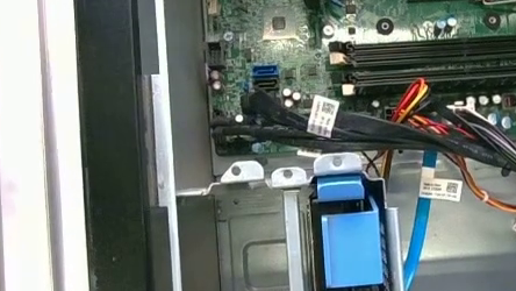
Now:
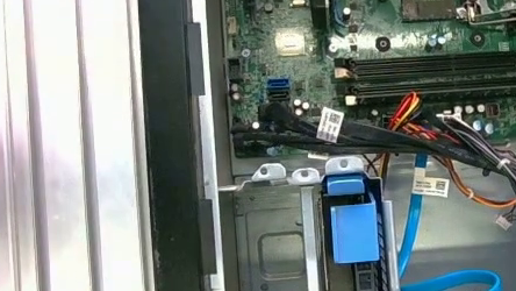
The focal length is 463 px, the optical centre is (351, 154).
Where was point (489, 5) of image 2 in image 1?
out of view
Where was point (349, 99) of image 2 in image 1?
[346, 88]
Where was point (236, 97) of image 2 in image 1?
[217, 86]
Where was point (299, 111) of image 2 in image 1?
[289, 102]
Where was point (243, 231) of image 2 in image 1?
[226, 238]
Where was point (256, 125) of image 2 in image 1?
[239, 118]
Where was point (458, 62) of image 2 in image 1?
[470, 47]
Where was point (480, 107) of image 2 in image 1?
[496, 98]
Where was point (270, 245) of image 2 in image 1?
[256, 254]
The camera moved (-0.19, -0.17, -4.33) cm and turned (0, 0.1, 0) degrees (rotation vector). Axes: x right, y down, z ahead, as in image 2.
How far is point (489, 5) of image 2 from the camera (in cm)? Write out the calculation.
In image 1: out of view, so can't triangulate
Depth ≈ 36.0 cm
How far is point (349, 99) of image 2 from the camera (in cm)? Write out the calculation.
In image 1: (346, 88)
Lens distortion: small
Without the rotation = (346, 88) rotated by (0, -0.1, 0) degrees = (345, 88)
Disparity in y = 88 - 99 = -11 px
Pixels from centre = 88 - 154 = -66 px
Depth = (focal length · move down - pixels from centre · move ahead) / disparity = (463 · (-0.17) - (-66) · (-4.33)) / (-11) = (-78.71 - 285.78) / (-11) = -364.49 / (-11) = 33.1 cm
